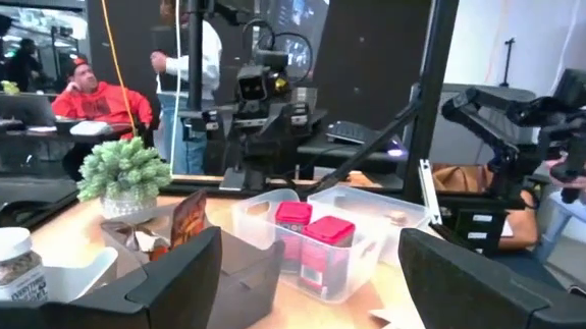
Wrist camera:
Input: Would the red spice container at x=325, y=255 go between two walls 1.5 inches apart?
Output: nope
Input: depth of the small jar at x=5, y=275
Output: approx. 11.0 inches
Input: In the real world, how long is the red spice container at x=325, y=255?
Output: approx. 4.0 inches
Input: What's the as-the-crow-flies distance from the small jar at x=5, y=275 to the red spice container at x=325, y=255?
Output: approx. 12.1 inches
